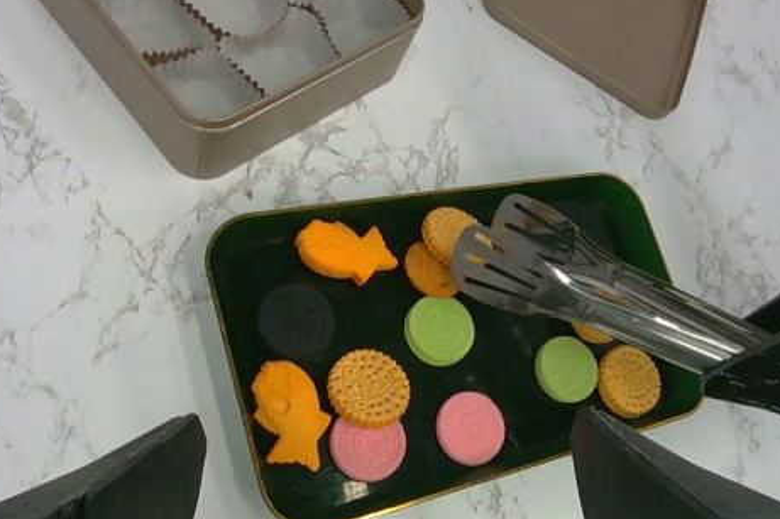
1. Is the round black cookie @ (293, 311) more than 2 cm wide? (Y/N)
Y.
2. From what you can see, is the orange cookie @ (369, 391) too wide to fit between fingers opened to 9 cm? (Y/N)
N.
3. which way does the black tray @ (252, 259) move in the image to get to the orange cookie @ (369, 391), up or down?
down
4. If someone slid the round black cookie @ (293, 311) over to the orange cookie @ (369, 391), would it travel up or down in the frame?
down
